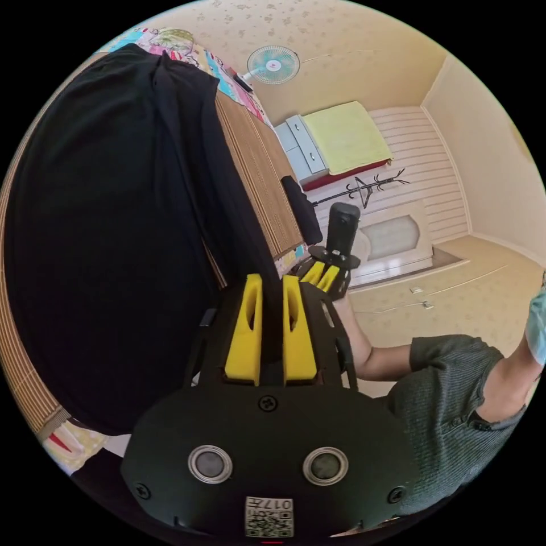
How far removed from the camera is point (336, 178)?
8.305 ft

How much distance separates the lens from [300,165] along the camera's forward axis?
2.248 m

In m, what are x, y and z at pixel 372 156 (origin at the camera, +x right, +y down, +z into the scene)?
(1.665, -2.074, 1.927)

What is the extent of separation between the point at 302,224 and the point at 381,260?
2.795m

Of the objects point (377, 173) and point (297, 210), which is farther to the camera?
point (377, 173)

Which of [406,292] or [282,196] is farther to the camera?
[406,292]

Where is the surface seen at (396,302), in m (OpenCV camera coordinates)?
(1.387, 0.268, 1.507)

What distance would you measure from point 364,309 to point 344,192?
2142 millimetres

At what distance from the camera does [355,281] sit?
3.295 m

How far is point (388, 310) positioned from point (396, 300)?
22.6 centimetres

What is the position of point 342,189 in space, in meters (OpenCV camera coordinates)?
(1.315, -1.727, 2.653)

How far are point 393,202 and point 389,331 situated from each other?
2642mm

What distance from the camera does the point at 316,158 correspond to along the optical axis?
2.121m

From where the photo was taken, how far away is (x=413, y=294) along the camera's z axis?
1452 mm

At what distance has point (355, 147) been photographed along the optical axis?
1944 mm

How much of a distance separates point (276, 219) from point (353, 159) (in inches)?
100.37

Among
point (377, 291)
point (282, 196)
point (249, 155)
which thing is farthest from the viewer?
point (377, 291)

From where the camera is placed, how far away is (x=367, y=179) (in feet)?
7.790

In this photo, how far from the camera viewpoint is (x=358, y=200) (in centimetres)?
263.1

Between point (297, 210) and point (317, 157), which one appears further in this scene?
point (317, 157)

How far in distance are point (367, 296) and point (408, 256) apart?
74.52 inches

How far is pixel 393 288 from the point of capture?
5.903 feet

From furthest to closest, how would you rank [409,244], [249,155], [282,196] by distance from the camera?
[409,244]
[282,196]
[249,155]
